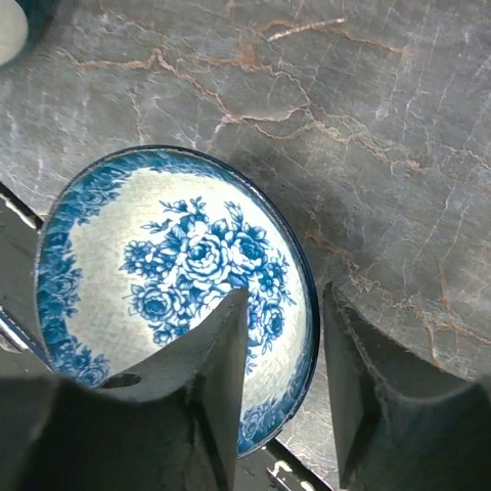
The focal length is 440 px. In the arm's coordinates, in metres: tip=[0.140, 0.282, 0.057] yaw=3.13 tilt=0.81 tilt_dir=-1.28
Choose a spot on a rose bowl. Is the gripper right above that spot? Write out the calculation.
Rose bowl: pixel (167, 234)
Where the gripper would land: (299, 286)
Error right in the picture ≈ -0.057 m
Error up in the picture ≈ 0.017 m
Picture right, in the arm's axes = (cos(yaw), sin(yaw)) = (cos(3.13), sin(3.13)) = (-1.000, 0.012)
Picture up, in the arm's axes = (-sin(yaw), cos(yaw)) = (-0.012, -1.000)
Move = error right × picture right + error up × picture up = -0.057 × (-1.000, 0.012) + 0.017 × (-0.012, -1.000) = (0.057, -0.018) m
Target = tip + move = (0.140, 0.282) + (0.057, -0.018) = (0.197, 0.264) m
Distance to move = √(0.057² + (-0.018)²) = 0.060 m
Lined up (within 0.02 m)? 0.060 ≥ 0.02, so no
